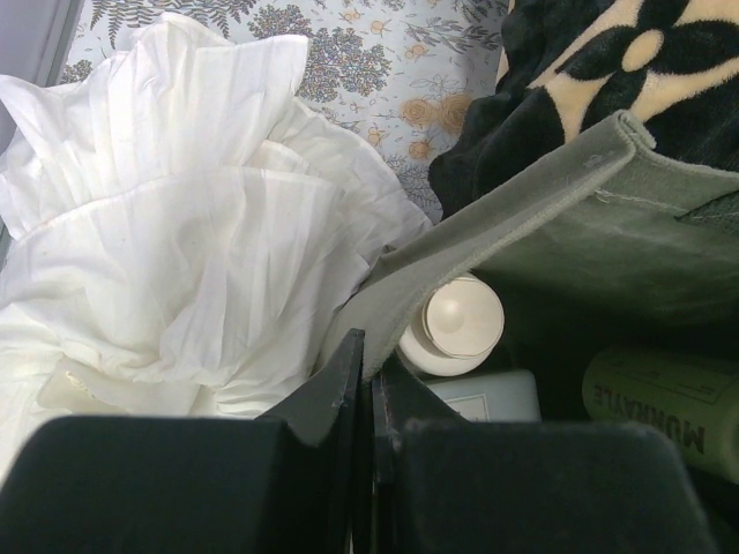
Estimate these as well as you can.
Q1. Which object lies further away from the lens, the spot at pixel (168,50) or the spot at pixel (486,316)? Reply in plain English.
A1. That would be the spot at pixel (168,50).

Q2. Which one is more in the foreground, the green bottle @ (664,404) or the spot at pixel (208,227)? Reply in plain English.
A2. The green bottle @ (664,404) sits closer.

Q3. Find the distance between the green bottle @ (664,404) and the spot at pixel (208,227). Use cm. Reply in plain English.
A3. Best guess: 31.9 cm.

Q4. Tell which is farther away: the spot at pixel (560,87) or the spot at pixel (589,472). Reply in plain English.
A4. That would be the spot at pixel (560,87).

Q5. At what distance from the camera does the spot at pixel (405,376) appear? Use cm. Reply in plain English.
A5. Roughly 10.3 cm from the viewpoint.

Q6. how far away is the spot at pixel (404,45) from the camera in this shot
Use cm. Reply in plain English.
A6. Estimated at 44.4 cm.

